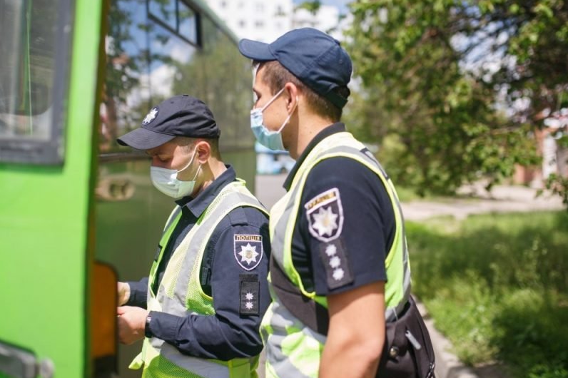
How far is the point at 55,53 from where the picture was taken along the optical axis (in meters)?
1.42

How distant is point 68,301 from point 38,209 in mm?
219

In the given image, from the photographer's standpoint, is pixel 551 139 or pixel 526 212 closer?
pixel 551 139

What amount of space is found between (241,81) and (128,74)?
180 inches

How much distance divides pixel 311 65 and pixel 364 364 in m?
0.82

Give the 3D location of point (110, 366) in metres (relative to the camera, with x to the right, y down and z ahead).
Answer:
(-0.41, 0.42, 1.44)

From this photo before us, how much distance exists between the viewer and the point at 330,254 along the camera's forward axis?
1502 mm

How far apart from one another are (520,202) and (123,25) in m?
20.5

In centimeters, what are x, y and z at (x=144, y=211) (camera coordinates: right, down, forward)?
(-85, 14, 371)

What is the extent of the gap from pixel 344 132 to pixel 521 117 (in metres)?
5.09

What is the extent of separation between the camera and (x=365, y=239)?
1506 mm

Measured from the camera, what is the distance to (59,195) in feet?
4.44

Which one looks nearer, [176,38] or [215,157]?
[215,157]

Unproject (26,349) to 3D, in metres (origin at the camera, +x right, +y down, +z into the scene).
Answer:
(-0.59, 0.37, 1.40)

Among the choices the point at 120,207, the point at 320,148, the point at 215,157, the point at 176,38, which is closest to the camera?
the point at 320,148

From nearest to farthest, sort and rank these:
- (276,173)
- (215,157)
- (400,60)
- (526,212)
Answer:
1. (215,157)
2. (400,60)
3. (526,212)
4. (276,173)

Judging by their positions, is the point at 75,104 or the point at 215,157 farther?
the point at 215,157

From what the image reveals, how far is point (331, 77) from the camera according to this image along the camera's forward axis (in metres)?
1.73

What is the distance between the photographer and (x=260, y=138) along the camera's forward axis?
2002 millimetres

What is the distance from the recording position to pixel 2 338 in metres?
1.45

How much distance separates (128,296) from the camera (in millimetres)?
2402

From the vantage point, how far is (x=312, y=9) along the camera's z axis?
343 inches

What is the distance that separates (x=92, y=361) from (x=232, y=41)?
699 centimetres
